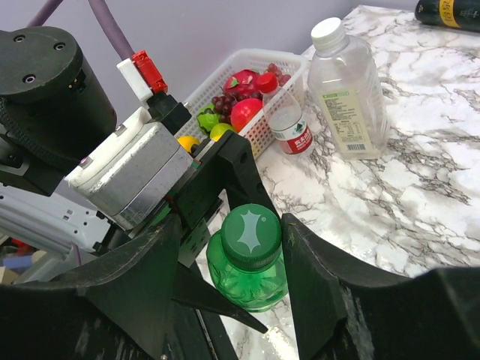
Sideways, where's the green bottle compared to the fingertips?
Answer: Right 7 mm.
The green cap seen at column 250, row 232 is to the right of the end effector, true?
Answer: Yep.
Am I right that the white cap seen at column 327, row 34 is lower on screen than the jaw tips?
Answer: Nope.
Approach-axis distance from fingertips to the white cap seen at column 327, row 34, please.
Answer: About 284 mm.
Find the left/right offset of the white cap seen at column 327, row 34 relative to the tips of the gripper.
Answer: Right 112 mm.
